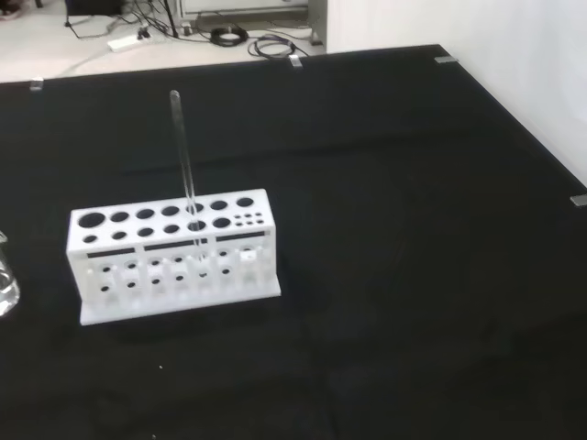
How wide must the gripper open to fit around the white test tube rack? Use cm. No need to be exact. 13
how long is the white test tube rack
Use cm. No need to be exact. 23
